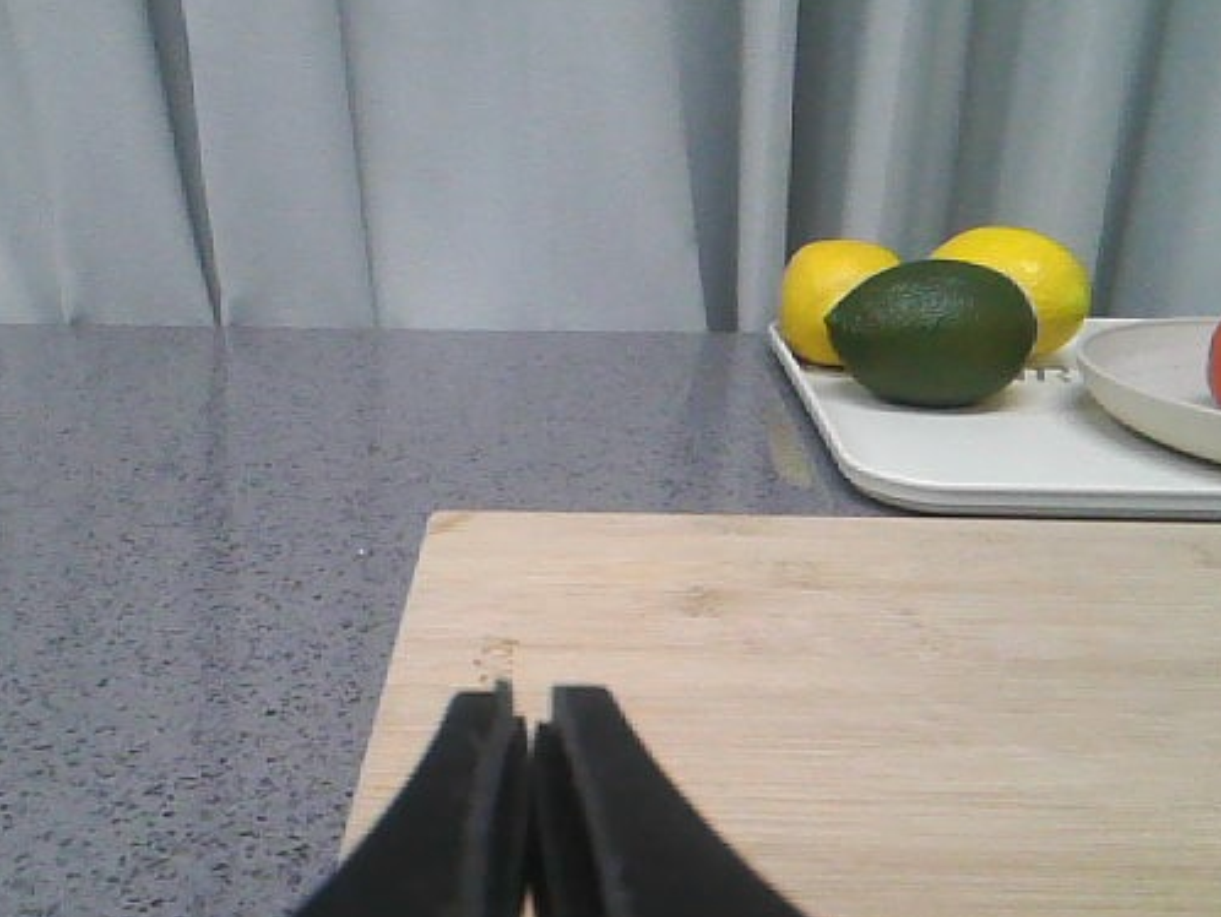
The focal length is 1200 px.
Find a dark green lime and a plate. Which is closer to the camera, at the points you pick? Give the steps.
Dark green lime: pixel (932, 332), depth ≈ 51.0 cm
Plate: pixel (1156, 359), depth ≈ 58.4 cm
Depths: 51.0 < 58.4
Answer: dark green lime
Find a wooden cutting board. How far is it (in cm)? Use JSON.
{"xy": [1008, 749], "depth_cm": 26.3}
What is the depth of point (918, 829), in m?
0.236
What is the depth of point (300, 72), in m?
0.637
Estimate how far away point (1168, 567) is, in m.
0.354
